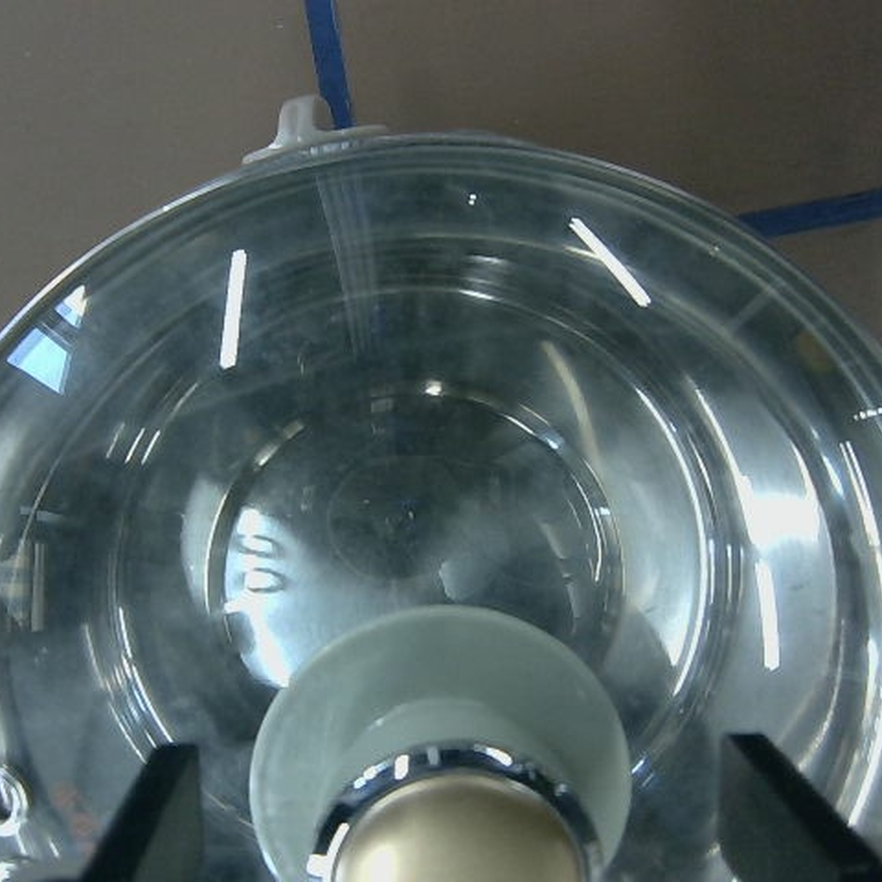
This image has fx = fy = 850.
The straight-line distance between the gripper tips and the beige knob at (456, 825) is 3 centimetres.
